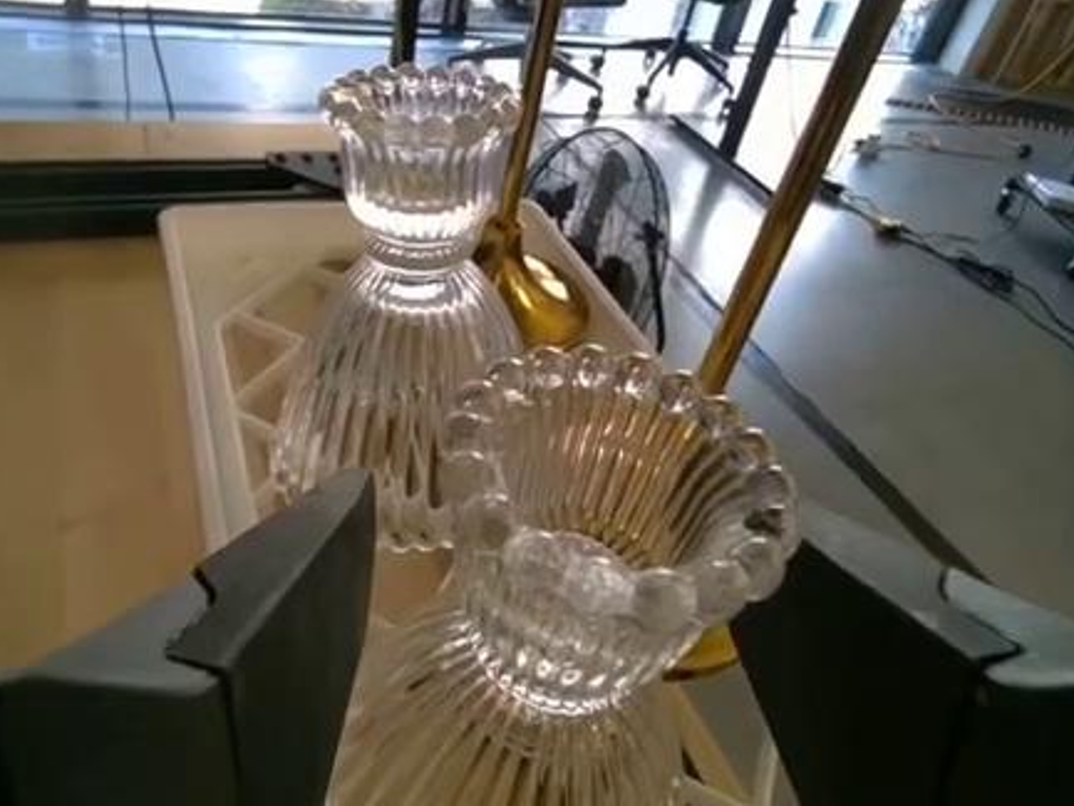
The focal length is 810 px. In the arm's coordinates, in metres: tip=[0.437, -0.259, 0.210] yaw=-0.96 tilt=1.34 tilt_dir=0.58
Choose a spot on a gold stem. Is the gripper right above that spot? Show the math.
Gold stem: pixel (752, 288)
Spot straight below the gripper: (557, 498)
Offset right in the image: about 0.038 m
Offset up in the image: about 0.050 m
Image right, in the arm's axes = (cos(yaw), sin(yaw)) = (cos(-0.96), sin(-0.96)) = (0.574, -0.819)
Image up, in the arm's axes = (-sin(yaw), cos(yaw)) = (0.819, 0.574)
Move = offset right * image right + offset up * image up = 0.038 * (0.574, -0.819) + 0.050 * (0.819, 0.574) = (0.063, -0.002) m
New position = tip + move = (0.437, -0.259) + (0.063, -0.002) = (0.500, -0.261) m
Length of the move = sqrt(0.063^2 + (-0.002)^2) = 0.063 m
Lined up (within 0.02 m)? 0.063 >= 0.02, so no
